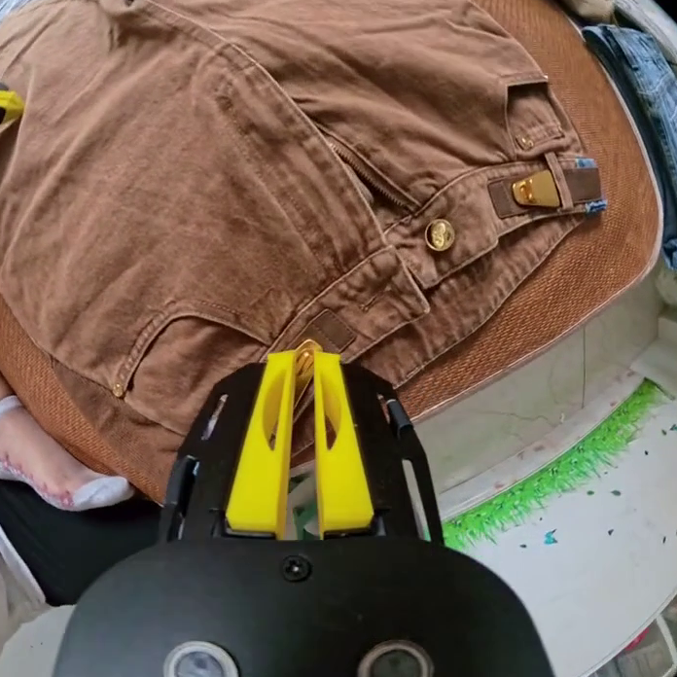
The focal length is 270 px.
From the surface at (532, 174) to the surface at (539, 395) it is 138 centimetres.
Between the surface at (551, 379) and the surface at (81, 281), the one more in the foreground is the surface at (81, 281).
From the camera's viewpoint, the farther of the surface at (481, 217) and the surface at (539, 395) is the surface at (539, 395).
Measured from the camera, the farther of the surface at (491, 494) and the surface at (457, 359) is the surface at (491, 494).
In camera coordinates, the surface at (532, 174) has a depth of 24 centimetres.
